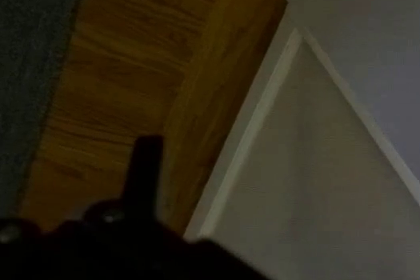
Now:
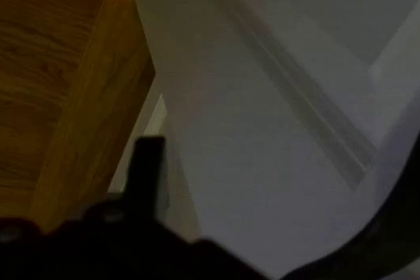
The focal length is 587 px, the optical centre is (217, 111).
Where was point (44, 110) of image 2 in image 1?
[169, 76]
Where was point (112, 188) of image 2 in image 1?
[226, 147]
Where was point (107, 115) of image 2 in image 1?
[225, 82]
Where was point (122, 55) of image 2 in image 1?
[241, 25]
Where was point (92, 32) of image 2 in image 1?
[215, 3]
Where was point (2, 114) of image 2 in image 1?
[132, 78]
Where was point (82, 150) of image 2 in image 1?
[201, 114]
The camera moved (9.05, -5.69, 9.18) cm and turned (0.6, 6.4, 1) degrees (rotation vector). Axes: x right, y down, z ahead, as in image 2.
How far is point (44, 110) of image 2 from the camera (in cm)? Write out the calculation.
Same point in image 1: (169, 76)
Lens distortion: small
Corrected for the turn = (169, 76) rotated by (-0.6, -6.4, -1) degrees = (102, 83)
Shift in x = 102 - 44 = 58 px
Pixels from centre = 102 - 217 = -115 px
Depth = (focal length * move right - pixels from centre * move ahead) / shift = (587 * 9.05 - (-115) * 9.18) / 58 = (5312.35 - (-1055.7)) / 58 = 6368.05 / 58 = 109.8 cm
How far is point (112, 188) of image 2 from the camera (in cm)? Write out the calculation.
Same point in image 1: (226, 147)
Lens distortion: small
Corrected for the turn = (226, 147) rotated by (-0.6, -6.4, -1) degrees = (161, 154)
Shift in x = 161 - 112 = 49 px
Pixels from centre = 161 - 217 = -56 px
Depth = (focal length * move right - pixels from centre * move ahead) / shift = (587 * 9.05 - (-56) * 9.18) / 49 = (5312.35 - (-514.08)) / 49 = 5826.43 / 49 = 118.9 cm
